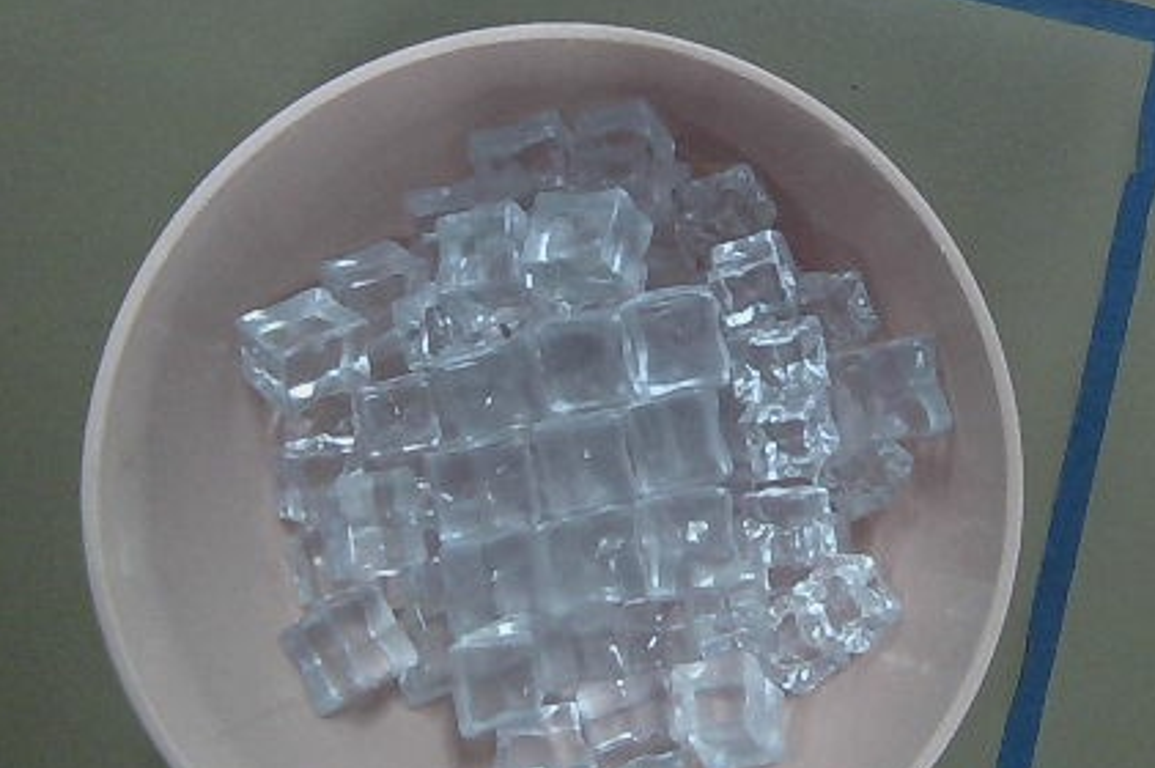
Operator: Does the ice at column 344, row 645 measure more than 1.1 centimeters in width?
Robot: yes
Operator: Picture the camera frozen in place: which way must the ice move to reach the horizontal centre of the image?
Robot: right
